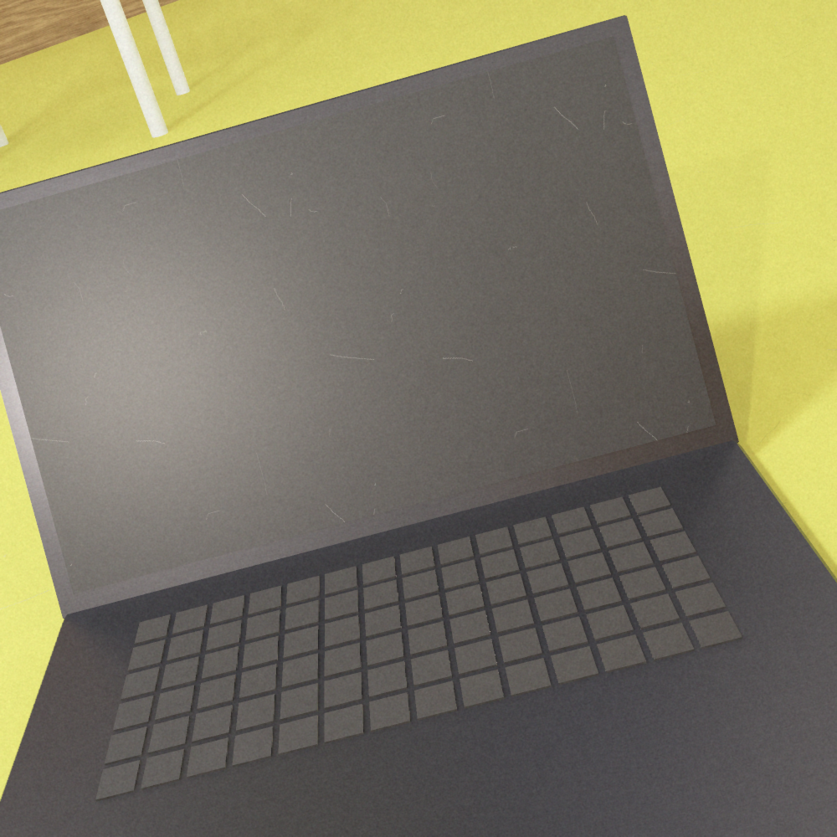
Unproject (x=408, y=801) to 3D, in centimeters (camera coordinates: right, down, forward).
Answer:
(-0.3, 13.8, 37.5)

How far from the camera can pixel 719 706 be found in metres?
0.376

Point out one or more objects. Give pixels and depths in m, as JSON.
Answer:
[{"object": "laptop", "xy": [403, 483], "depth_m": 0.527}]

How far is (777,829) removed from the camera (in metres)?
0.328

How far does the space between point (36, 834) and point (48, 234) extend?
0.944ft

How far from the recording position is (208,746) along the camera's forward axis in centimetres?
42.5

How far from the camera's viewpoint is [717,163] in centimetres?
91.3

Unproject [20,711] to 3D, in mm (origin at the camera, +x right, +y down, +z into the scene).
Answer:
(-190, 140, 497)

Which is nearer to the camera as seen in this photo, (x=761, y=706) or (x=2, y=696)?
(x=761, y=706)

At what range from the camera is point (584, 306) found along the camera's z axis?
52.0 cm

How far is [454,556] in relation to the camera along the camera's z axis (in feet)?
1.619

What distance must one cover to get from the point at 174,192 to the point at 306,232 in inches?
2.78

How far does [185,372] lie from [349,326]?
8.7 cm

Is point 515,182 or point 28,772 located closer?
point 28,772

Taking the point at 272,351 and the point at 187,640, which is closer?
the point at 187,640

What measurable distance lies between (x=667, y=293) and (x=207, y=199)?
0.237 meters

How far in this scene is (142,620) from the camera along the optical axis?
515 millimetres

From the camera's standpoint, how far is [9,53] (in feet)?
12.564
